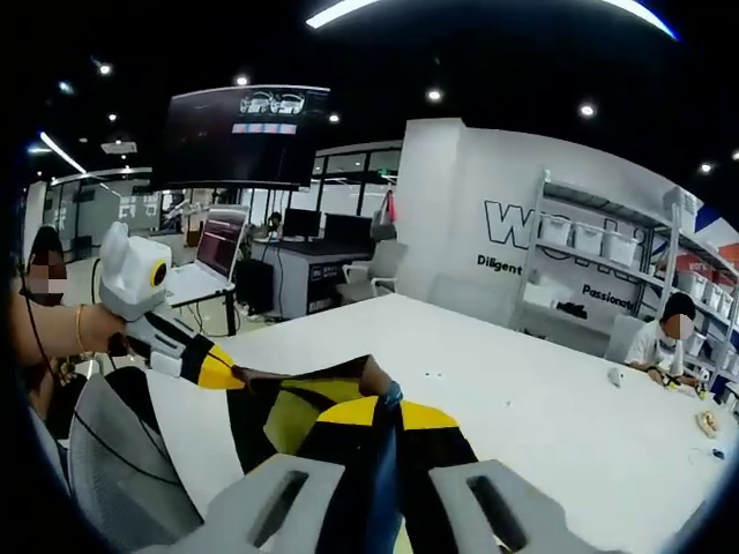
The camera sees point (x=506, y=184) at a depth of 7.7 ft.
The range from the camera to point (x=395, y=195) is 9.2 ft.
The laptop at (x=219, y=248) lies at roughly 2.2 ft from the camera.
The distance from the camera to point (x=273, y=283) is 8.3 ft.
